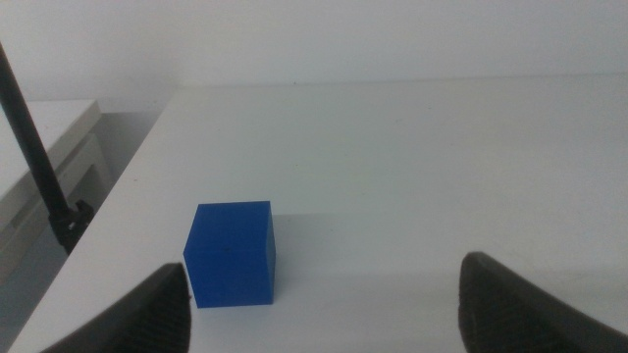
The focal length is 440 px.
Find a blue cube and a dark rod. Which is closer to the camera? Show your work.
Blue cube: pixel (232, 253), depth ≈ 26.8 cm
Dark rod: pixel (34, 157), depth ≈ 40.7 cm
Comparison: 26.8 < 40.7
Closer to the camera: blue cube
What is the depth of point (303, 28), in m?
0.57
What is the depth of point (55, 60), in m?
0.59
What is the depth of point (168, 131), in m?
0.52
